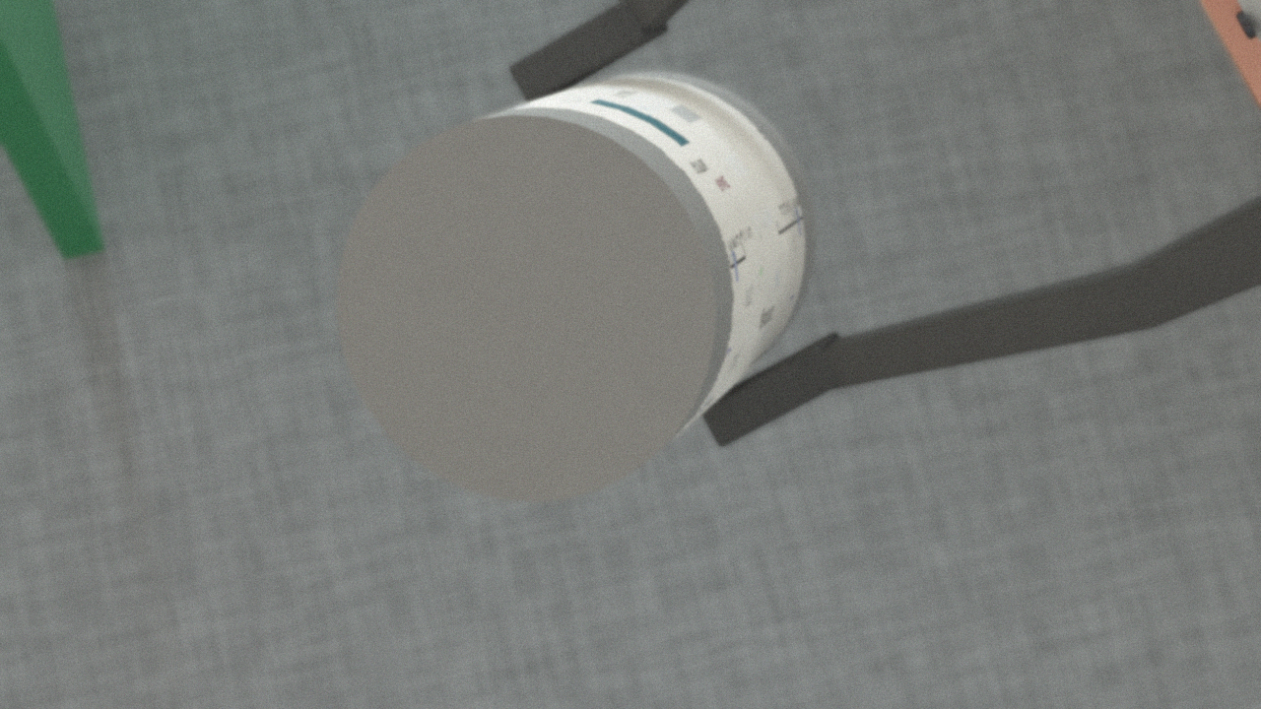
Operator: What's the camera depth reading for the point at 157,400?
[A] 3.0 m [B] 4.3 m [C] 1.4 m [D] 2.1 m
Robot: [C]
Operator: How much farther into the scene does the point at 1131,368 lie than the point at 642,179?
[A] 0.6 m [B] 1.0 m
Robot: [B]
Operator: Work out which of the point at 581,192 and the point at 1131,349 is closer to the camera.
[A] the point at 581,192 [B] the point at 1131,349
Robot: [A]
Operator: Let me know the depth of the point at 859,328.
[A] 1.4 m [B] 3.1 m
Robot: [A]
